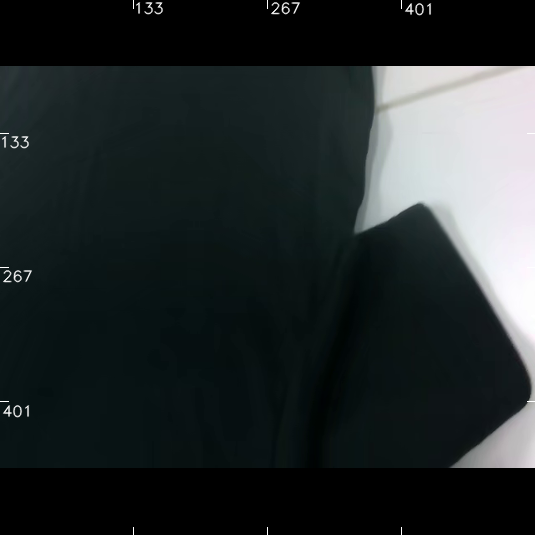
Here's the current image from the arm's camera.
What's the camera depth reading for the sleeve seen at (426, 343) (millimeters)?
Its depth is about 223 mm.
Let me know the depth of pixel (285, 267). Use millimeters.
I'd estimate 281 mm.
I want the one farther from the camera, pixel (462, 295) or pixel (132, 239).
The more distant is pixel (132, 239).
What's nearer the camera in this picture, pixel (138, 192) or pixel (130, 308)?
The nearer one is pixel (130, 308).
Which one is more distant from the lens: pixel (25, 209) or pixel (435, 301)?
pixel (25, 209)
